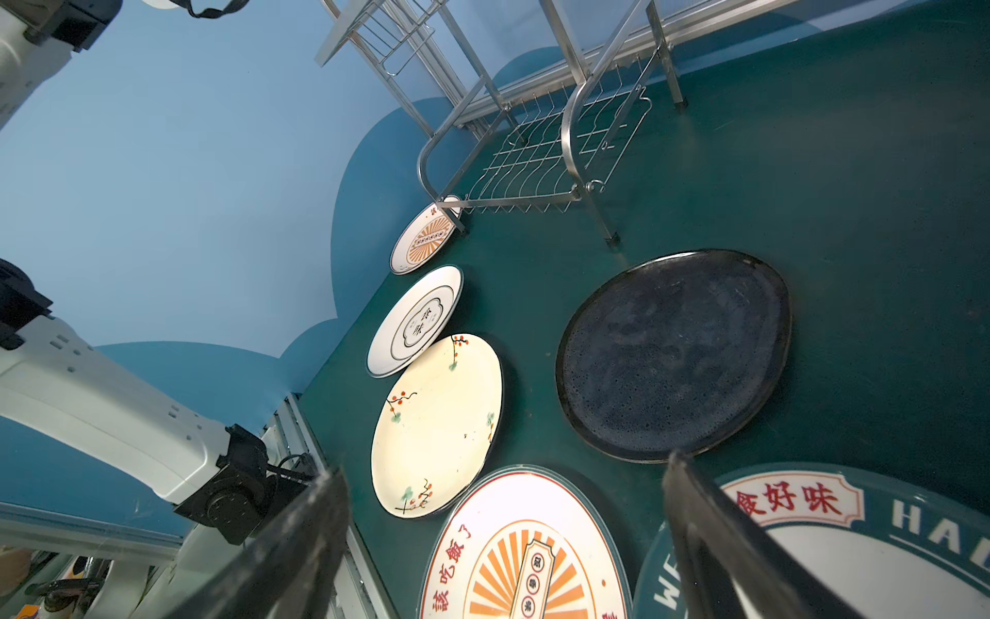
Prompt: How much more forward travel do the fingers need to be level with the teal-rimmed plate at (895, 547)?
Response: 34 mm.

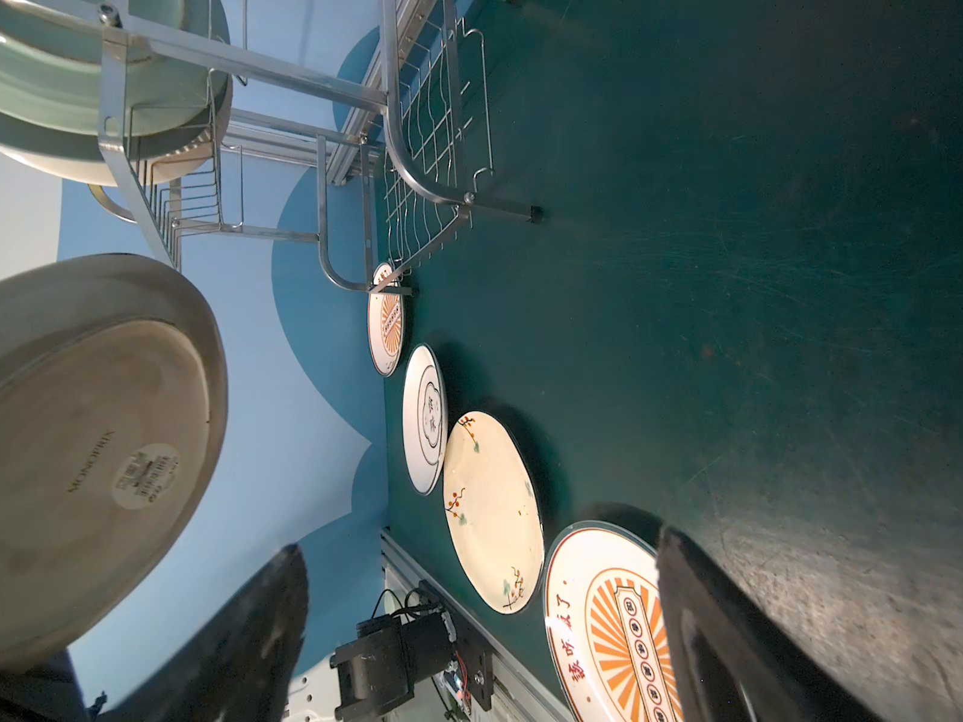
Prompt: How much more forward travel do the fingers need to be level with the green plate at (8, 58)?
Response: 217 mm.

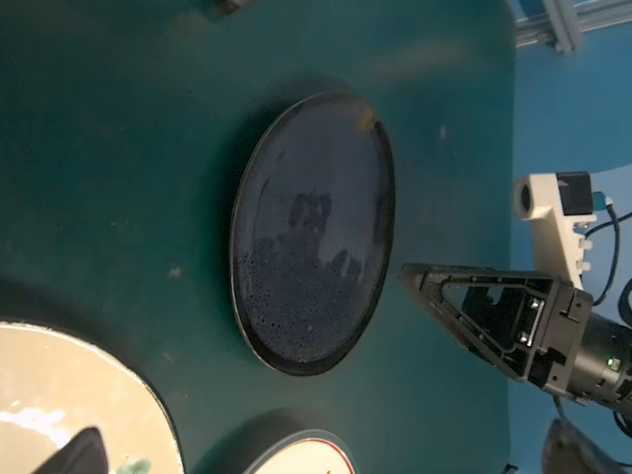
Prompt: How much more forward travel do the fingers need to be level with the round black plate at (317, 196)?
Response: 215 mm.

